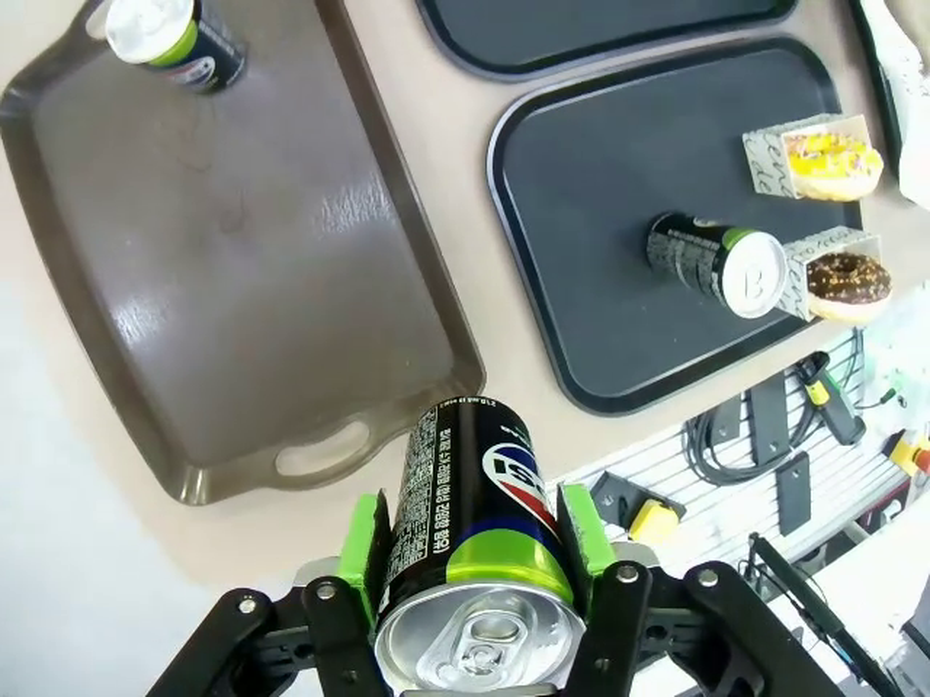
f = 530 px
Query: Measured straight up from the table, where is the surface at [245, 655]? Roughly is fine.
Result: 299 millimetres
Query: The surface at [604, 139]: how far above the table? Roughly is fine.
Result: 0 millimetres
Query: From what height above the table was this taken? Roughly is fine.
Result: 376 millimetres
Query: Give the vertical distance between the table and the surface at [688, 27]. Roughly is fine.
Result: 0 millimetres
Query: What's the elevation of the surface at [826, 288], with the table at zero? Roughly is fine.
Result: 66 millimetres
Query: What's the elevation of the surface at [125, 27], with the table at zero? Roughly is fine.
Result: 120 millimetres
